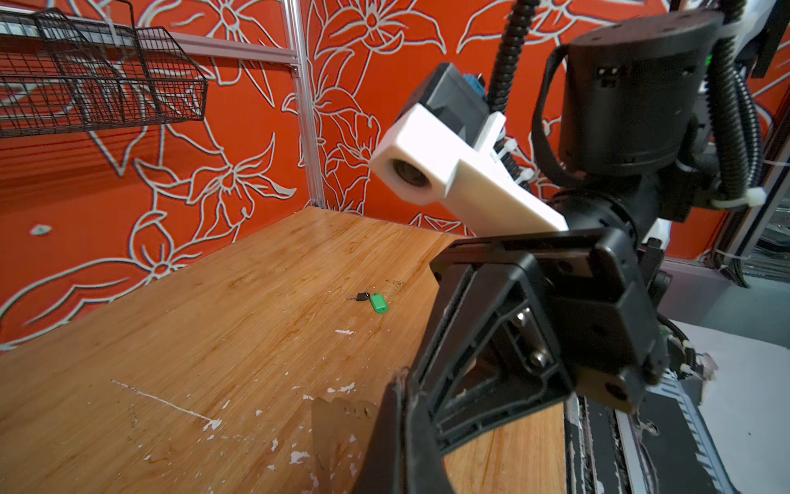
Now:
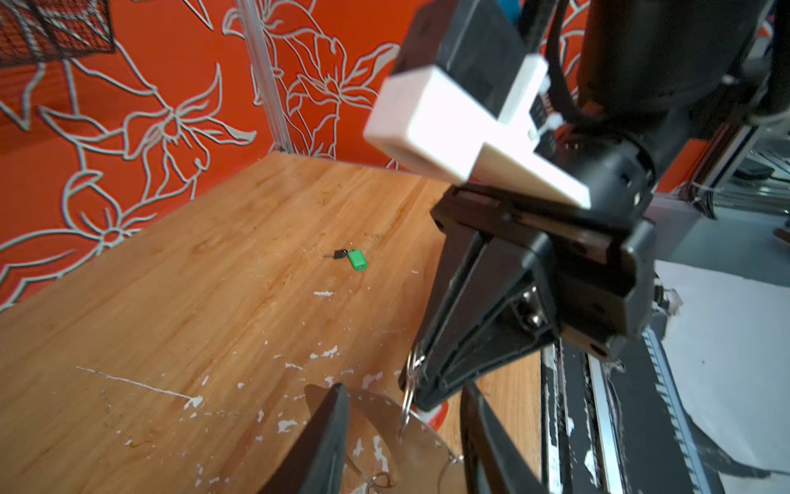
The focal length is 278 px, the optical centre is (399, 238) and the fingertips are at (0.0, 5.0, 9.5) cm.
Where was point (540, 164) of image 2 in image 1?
[514, 189]
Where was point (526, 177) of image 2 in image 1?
[504, 201]
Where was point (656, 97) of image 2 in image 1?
[621, 163]
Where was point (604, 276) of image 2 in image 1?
[594, 290]
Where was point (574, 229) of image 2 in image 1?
[558, 251]
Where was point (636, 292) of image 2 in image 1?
[628, 297]
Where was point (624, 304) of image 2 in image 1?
[618, 310]
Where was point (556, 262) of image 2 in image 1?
[547, 283]
